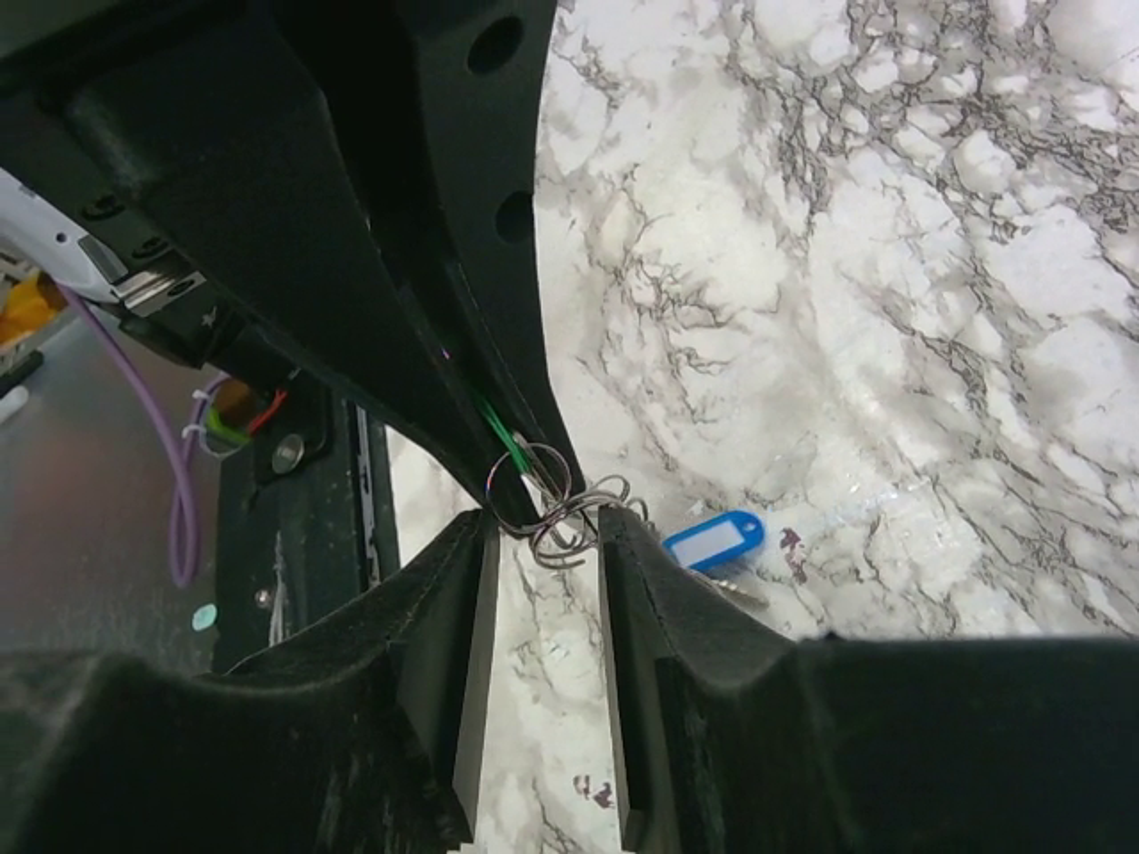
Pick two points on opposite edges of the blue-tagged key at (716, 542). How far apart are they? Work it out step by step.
Actual size ~ 2.0 cm
Edge pixels: (706, 520), (724, 561)
Size in pixels = sqrt((724 - 706)**2 + (561 - 520)**2) = 45 px
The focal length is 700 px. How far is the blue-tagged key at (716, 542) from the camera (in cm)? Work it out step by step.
Depth = focal length * actual size / size in pixels = 700 * 2.0 / 45 = 31.1 cm
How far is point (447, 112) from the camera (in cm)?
8.3
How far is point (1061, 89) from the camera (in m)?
0.326
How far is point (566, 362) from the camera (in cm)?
40.7
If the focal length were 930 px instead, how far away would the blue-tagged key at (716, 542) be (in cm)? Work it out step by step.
Depth = focal length * actual size / size in pixels = 930 * 2.0 / 45 = 41.3 cm
